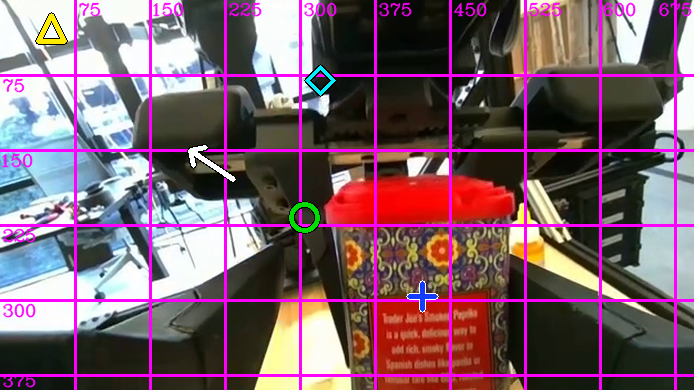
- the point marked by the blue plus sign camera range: 85mm
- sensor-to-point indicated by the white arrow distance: 138mm
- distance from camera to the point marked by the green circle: 131mm
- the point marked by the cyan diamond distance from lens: 133mm
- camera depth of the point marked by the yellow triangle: 2510mm
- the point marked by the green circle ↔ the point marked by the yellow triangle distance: 3357mm
